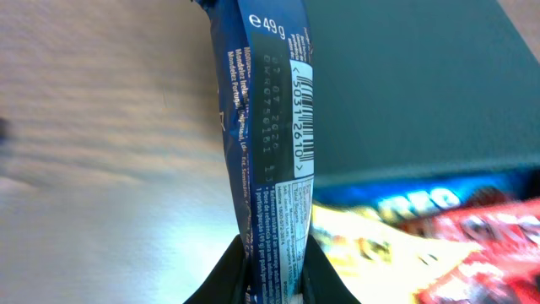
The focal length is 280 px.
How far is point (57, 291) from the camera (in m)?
0.200
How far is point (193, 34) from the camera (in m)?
0.209
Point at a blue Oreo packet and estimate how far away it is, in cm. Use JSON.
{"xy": [261, 35], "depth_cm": 6.5}
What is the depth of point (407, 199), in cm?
19.3
